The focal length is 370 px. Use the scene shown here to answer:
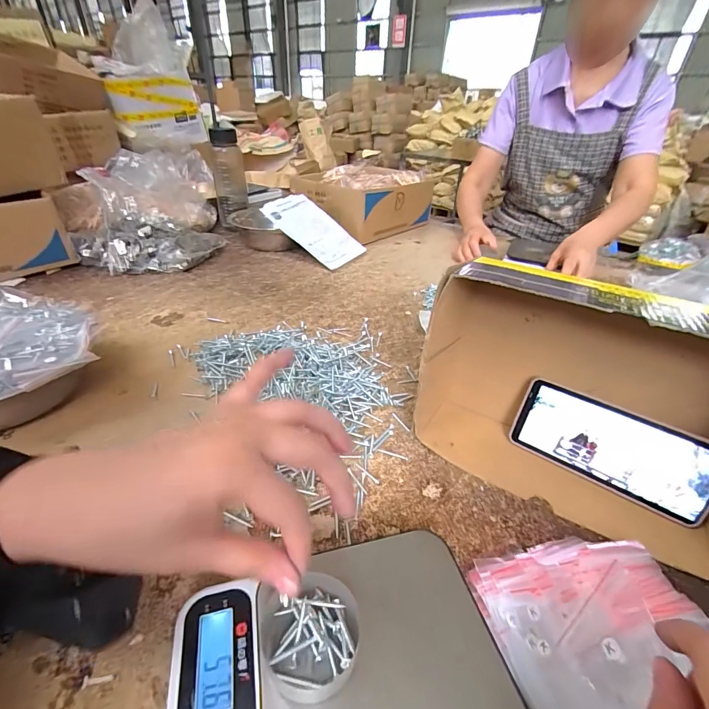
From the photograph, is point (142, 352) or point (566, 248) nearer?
point (142, 352)

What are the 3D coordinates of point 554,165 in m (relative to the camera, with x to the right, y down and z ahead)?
(0.520, -0.491, 0.955)

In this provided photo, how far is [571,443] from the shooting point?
36.7 cm

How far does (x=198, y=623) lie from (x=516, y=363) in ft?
1.176

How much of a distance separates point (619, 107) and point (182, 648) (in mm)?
1220

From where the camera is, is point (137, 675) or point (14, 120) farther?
point (14, 120)

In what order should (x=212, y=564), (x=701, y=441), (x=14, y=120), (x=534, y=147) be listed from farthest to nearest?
(x=534, y=147), (x=14, y=120), (x=701, y=441), (x=212, y=564)

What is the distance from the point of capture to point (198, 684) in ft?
0.711

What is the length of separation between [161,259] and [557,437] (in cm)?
76.5

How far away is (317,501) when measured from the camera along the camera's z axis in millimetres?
337

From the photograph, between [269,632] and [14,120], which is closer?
[269,632]

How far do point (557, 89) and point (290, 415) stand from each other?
3.590 ft

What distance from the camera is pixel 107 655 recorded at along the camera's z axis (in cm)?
23.9

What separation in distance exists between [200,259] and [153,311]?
224 millimetres

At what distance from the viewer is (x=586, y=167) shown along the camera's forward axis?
3.057 feet

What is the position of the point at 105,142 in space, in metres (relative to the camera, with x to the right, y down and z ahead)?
(-0.766, -0.653, 1.132)

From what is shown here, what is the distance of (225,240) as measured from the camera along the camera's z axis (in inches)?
35.68

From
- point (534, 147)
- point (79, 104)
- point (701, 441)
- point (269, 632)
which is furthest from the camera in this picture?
point (79, 104)

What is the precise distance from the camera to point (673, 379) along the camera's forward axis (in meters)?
0.326

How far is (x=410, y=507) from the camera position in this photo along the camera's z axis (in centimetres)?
33.7

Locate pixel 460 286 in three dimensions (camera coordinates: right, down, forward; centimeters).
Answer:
(10.9, -7.0, 37.6)

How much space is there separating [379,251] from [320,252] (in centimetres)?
16.4

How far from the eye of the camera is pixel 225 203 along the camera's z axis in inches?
40.68
